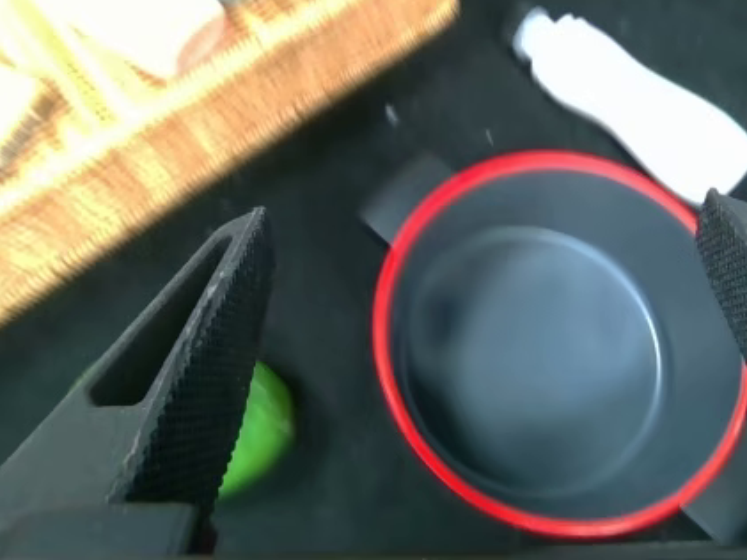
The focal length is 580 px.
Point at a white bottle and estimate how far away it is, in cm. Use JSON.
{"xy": [685, 140], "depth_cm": 29.3}
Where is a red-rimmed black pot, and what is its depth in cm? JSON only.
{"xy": [563, 373], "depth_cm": 27.9}
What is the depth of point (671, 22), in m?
0.362
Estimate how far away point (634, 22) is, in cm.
36.1
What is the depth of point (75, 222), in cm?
26.2
